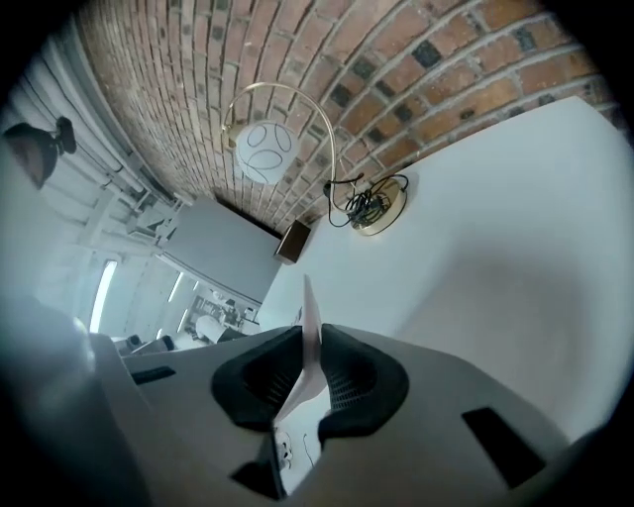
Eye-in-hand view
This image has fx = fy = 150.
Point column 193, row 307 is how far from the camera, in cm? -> That's 366.2 cm.
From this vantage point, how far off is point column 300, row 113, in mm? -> Looks like 295 mm.
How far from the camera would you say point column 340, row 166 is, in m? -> I'd estimate 0.416 m.
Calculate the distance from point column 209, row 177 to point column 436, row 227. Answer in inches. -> 44.8 in or so.
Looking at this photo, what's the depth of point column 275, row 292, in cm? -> 72.7 cm, roughly.
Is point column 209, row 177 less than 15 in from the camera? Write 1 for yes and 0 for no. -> 0
